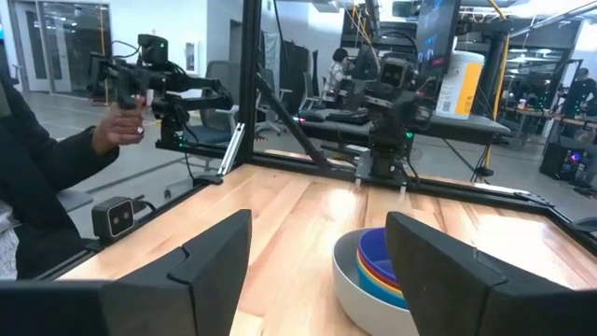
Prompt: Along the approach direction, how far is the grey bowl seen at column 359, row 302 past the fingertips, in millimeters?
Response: 140 mm

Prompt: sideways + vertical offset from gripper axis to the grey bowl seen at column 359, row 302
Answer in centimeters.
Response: right 5.3 cm / down 17.5 cm

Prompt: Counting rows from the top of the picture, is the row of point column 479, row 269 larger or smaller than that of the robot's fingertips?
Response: larger

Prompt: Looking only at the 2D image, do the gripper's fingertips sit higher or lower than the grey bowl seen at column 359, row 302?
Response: higher

